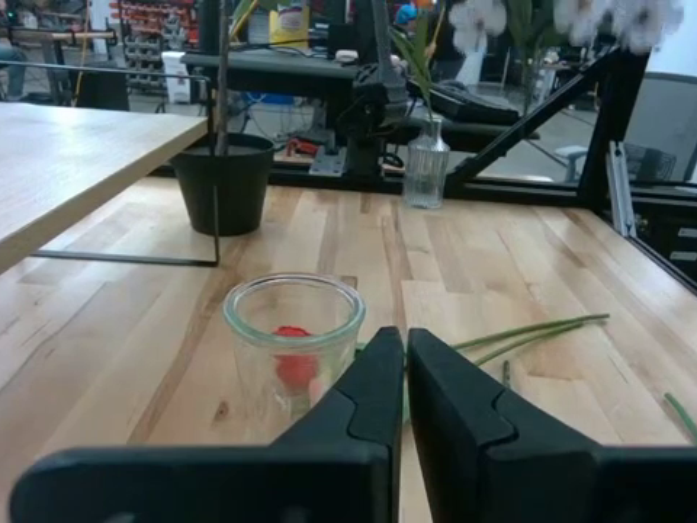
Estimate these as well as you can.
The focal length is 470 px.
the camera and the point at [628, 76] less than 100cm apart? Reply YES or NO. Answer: YES.
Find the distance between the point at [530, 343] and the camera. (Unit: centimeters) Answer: Looks like 38.5cm.
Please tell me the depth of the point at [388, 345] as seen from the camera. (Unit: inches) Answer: It's about 3.7in away.
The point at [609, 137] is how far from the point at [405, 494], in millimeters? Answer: About 656mm.
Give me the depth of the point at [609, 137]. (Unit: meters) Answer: Approximately 0.699m.
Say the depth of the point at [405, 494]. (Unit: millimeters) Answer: It's about 253mm away.
